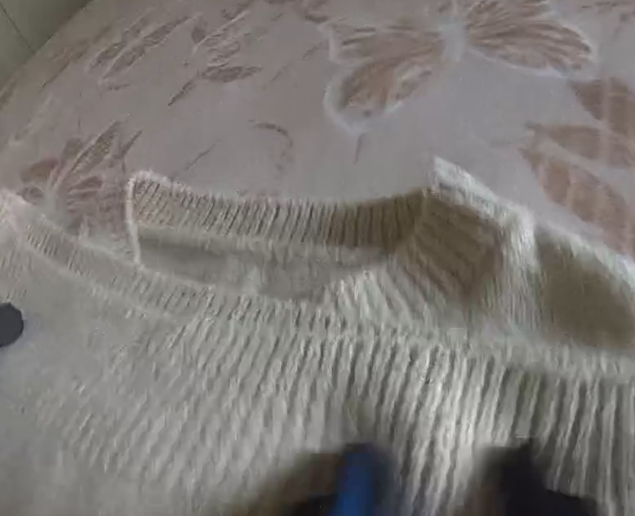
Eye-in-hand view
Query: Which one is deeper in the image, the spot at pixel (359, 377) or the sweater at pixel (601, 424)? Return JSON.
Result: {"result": "spot at pixel (359, 377)"}
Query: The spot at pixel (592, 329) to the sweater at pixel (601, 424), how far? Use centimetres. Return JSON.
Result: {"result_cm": 2.9}
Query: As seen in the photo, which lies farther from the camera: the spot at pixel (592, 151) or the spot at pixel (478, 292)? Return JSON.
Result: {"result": "spot at pixel (592, 151)"}
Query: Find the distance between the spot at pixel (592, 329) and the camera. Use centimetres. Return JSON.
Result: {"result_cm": 12.7}
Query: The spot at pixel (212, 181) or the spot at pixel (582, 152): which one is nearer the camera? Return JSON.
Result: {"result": "spot at pixel (582, 152)"}
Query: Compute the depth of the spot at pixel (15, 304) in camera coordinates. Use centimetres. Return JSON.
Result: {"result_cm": 23.9}
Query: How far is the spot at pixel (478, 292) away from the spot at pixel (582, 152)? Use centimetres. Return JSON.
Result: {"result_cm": 8.5}
